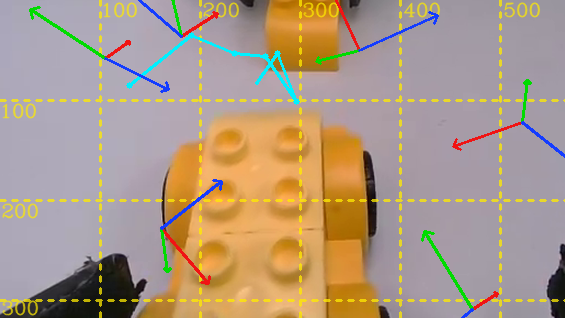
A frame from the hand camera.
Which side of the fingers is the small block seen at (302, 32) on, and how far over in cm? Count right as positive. -1.5
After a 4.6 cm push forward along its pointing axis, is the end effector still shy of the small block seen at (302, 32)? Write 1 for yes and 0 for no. 1
